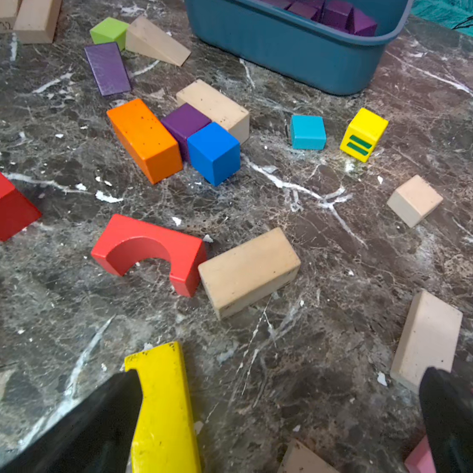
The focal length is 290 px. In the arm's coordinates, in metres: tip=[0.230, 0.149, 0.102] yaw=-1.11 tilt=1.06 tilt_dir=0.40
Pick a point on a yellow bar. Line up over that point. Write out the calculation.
Yellow bar: at (164, 445)
Going straight down, the gripper lands at: (258, 407)
Error right in the image ≈ -0.047 m
Error up in the image ≈ -0.017 m
Image right, in the arm's axes = (cos(yaw), sin(yaw)) = (cos(-1.11), sin(-1.11)) = (0.445, -0.896)
Image up, in the arm's axes = (-sin(yaw), cos(yaw)) = (0.896, 0.445)
Move = error right * image right + error up * image up = -0.047 * (0.445, -0.896) + (-0.017) * (0.896, 0.445) = (-0.036, 0.035) m
Target = tip + move = (0.230, 0.149) + (-0.036, 0.035) = (0.194, 0.184) m
Length of the move = sqrt((-0.036)^2 + 0.035^2) = 0.050 m
Already lined up (within 0.02 m)? 0.050 >= 0.02, so no
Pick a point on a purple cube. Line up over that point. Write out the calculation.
Purple cube: at (187, 120)
Going straight down, the gripper lands at: (258, 407)
Error right in the image ≈ -0.070 m
Error up in the image ≈ 0.185 m
Image right, in the arm's axes = (cos(yaw), sin(yaw)) = (cos(-1.11), sin(-1.11)) = (0.445, -0.896)
Image up, in the arm's axes = (-sin(yaw), cos(yaw)) = (0.896, 0.445)
Move = error right * image right + error up * image up = -0.070 * (0.445, -0.896) + 0.185 * (0.896, 0.445) = (0.135, 0.145) m
Target = tip + move = (0.230, 0.149) + (0.135, 0.145) = (0.365, 0.294) m
Length of the move = sqrt(0.135^2 + 0.145^2) = 0.198 m
Already lined up (within 0.02 m)? 0.198 >= 0.02, so no
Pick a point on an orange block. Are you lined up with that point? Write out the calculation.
Orange block: at (144, 136)
Going straight down, the gripper lands at: (258, 407)
Error right in the image ≈ -0.098 m
Error up in the image ≈ 0.165 m
Image right, in the arm's axes = (cos(yaw), sin(yaw)) = (cos(-1.11), sin(-1.11)) = (0.445, -0.896)
Image up, in the arm's axes = (-sin(yaw), cos(yaw)) = (0.896, 0.445)
Move = error right * image right + error up * image up = -0.098 * (0.445, -0.896) + 0.165 * (0.896, 0.445) = (0.104, 0.161) m
Target = tip + move = (0.230, 0.149) + (0.104, 0.161) = (0.334, 0.310) m
Length of the move = sqrt(0.104^2 + 0.161^2) = 0.192 m
Lined up (within 0.02 m)? 0.192 >= 0.02, so no
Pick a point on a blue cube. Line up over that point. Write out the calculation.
Blue cube: at (212, 145)
Going straight down, the gripper lands at: (258, 407)
Error right in the image ≈ -0.046 m
Error up in the image ≈ 0.162 m
Image right, in the arm's axes = (cos(yaw), sin(yaw)) = (cos(-1.11), sin(-1.11)) = (0.445, -0.896)
Image up, in the arm's axes = (-sin(yaw), cos(yaw)) = (0.896, 0.445)
Move = error right * image right + error up * image up = -0.046 * (0.445, -0.896) + 0.162 * (0.896, 0.445) = (0.125, 0.113) m
Target = tip + move = (0.230, 0.149) + (0.125, 0.113) = (0.355, 0.262) m
Length of the move = sqrt(0.125^2 + 0.113^2) = 0.169 m
Already lined up (within 0.02 m)? 0.169 >= 0.02, so no
